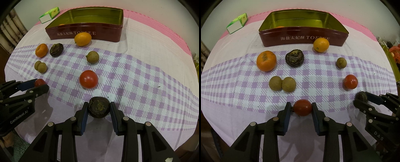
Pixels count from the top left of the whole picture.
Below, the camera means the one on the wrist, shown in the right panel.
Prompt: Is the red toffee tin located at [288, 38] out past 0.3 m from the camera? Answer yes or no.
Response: No

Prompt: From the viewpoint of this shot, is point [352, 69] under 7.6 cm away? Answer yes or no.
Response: No

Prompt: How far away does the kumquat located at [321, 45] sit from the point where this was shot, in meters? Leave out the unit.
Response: 0.146

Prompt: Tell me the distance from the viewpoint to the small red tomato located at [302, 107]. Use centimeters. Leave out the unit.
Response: 10.3

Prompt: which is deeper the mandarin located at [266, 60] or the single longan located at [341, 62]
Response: single longan

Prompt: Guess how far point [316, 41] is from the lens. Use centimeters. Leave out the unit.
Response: 14.6

